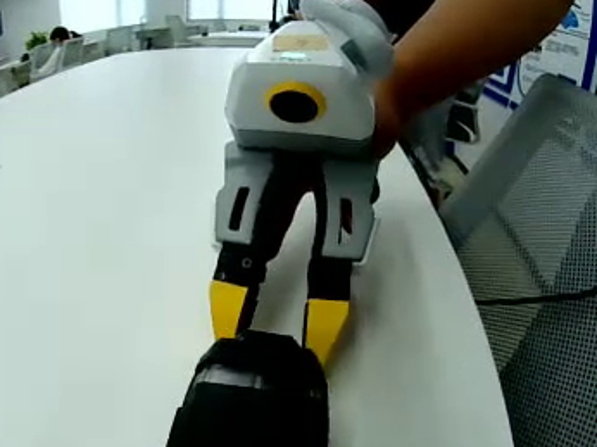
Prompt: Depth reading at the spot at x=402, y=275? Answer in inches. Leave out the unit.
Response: 10.9

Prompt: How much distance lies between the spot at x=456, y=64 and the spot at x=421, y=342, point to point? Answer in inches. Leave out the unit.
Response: 8.8

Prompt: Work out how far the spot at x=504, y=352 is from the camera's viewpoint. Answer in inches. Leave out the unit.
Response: 9.3

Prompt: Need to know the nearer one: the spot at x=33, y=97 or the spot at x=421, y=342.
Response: spot at x=421, y=342

